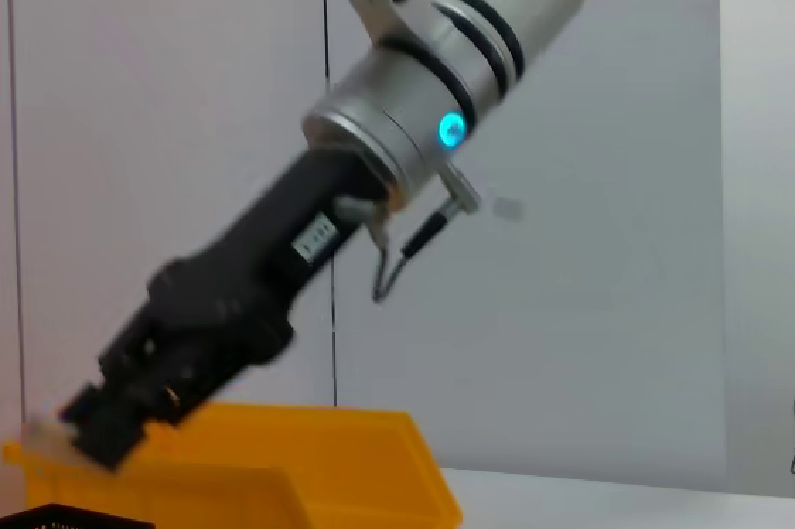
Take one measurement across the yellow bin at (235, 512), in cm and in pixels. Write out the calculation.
Physical span ~ 23.6 cm
Opposite edges: (28, 504), (456, 504)
Apparent span = 456 - 28 = 428 px
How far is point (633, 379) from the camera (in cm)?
81.7
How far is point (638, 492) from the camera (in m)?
0.744
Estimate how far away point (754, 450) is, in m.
2.237
